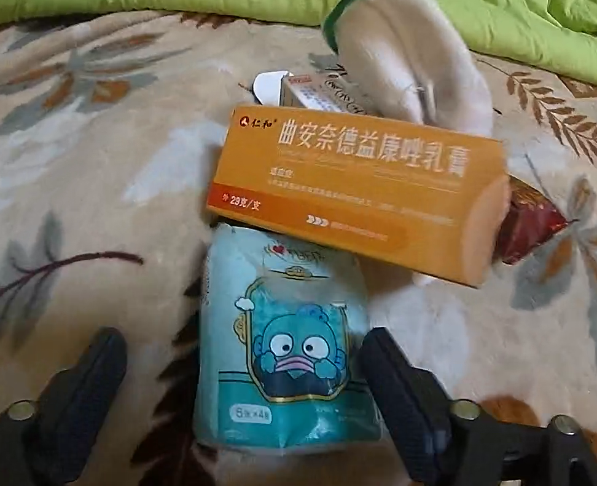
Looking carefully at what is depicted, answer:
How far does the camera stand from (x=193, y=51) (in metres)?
0.257

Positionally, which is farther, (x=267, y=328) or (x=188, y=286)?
(x=188, y=286)

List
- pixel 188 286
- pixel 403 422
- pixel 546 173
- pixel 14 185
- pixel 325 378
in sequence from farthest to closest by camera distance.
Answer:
pixel 546 173, pixel 14 185, pixel 188 286, pixel 325 378, pixel 403 422

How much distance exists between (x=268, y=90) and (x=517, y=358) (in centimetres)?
19.2

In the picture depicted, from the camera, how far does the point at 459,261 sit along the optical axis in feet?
0.325

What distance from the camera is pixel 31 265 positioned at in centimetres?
12.5

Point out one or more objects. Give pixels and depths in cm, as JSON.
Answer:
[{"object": "orange box", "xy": [360, 202], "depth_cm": 11.4}, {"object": "red wrapper", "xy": [529, 220], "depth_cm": 14.7}, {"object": "white glove", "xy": [406, 51], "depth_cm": 13.4}, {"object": "blue packet", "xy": [284, 352], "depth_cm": 10.7}, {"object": "smaller carton", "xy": [317, 97], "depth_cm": 16.5}]

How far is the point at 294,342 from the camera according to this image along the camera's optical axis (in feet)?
0.358

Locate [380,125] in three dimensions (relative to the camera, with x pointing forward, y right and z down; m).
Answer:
(0.117, 0.027, -0.037)

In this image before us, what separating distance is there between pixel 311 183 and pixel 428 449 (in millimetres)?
86

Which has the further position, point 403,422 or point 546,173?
point 546,173

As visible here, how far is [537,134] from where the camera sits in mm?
252

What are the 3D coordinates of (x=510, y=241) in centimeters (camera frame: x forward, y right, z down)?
(14.9, 9.5, 0.0)

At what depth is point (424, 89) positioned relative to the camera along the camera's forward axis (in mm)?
143

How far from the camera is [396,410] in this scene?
0.087m

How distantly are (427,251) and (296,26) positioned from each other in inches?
11.70

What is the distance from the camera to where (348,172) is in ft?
0.386

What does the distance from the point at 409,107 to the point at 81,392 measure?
152 mm
